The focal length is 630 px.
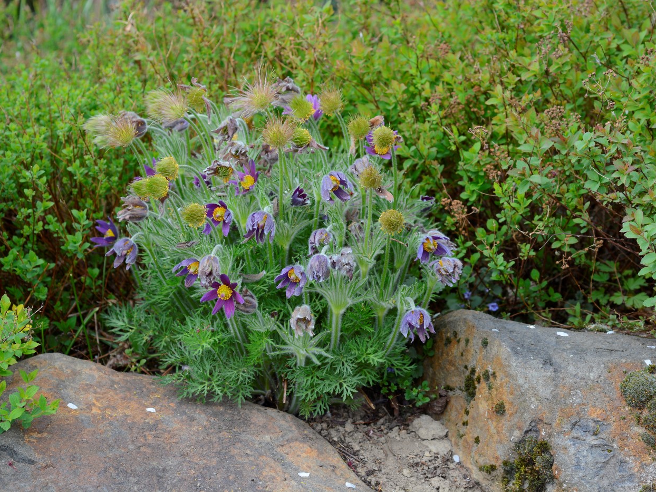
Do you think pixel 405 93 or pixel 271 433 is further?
pixel 405 93

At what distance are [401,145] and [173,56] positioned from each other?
2.23 m

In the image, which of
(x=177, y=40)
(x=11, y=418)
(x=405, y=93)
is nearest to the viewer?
(x=11, y=418)

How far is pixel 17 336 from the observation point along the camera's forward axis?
7.84 ft

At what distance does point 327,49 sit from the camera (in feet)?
12.9

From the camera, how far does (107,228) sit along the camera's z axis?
3030 millimetres

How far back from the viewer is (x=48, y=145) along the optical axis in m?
3.67

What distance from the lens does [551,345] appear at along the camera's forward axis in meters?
2.72

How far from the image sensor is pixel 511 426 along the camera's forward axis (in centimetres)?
260

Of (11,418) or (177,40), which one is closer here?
(11,418)

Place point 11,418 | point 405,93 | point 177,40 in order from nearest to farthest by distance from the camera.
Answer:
point 11,418, point 405,93, point 177,40

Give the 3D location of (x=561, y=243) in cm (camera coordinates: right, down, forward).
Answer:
(109, -1, 298)

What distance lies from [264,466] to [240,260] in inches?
34.5

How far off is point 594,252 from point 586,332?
0.48 metres

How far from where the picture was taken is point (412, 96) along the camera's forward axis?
147 inches

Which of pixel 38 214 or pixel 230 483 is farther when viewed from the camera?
pixel 38 214

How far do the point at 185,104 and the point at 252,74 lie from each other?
1564mm

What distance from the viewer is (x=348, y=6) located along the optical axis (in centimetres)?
544

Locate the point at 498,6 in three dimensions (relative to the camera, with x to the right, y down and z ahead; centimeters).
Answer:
(96, -135, 357)

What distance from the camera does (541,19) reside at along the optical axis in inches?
136

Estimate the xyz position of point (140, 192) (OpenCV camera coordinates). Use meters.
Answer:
(-0.72, -0.21, 2.42)

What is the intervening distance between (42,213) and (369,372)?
187 centimetres

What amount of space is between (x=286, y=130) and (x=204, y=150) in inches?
21.9
